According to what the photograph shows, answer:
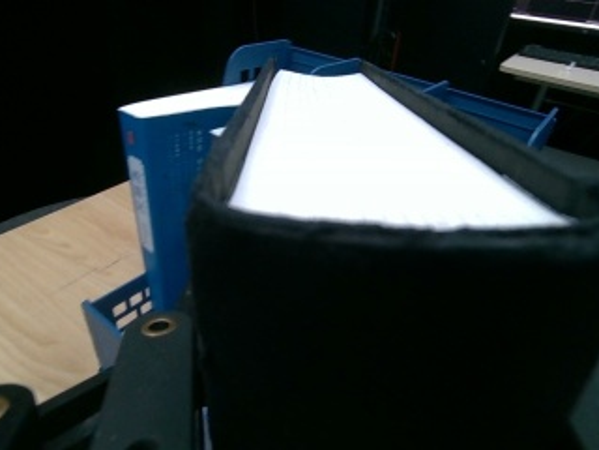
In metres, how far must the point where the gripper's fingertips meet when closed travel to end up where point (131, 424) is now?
0.068

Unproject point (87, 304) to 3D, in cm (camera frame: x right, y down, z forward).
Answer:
(-17.4, 6.5, 32.9)

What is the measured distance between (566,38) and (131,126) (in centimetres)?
182.3

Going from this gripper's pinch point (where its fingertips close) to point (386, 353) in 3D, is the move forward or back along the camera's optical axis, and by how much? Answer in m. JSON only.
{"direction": "back", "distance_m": 0.064}

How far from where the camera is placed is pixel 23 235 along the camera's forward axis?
0.544 m

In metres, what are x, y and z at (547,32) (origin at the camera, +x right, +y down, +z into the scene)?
(0.960, -0.744, 1.579)

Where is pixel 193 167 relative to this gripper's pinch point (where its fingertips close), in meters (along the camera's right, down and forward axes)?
(-0.092, -0.052, 0.213)

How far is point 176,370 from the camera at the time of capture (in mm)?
65

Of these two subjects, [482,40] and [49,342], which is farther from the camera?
[482,40]

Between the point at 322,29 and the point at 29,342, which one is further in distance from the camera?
the point at 322,29

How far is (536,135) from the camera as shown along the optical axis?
26.0 cm

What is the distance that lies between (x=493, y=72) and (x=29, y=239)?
1.573 metres

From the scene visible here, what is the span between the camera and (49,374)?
0.383 m

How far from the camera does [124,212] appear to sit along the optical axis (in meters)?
0.611

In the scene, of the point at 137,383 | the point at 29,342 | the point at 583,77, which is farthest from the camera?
the point at 583,77

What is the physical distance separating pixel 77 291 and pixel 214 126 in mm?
291

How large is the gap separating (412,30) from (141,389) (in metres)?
1.984

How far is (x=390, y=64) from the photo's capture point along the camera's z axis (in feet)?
6.280

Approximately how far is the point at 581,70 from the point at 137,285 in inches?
63.39

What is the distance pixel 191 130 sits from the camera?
1.008ft

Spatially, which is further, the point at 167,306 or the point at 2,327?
the point at 2,327

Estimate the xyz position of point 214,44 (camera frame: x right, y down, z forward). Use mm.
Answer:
(-337, -713, 1596)

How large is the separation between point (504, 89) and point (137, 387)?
5.909 ft

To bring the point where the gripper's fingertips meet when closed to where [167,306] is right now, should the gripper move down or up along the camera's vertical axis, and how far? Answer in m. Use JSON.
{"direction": "down", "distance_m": 0.069}

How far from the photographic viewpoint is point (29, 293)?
46.2 cm

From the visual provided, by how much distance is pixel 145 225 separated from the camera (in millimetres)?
334

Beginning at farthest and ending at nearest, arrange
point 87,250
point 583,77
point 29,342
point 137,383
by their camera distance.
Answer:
point 583,77, point 87,250, point 29,342, point 137,383
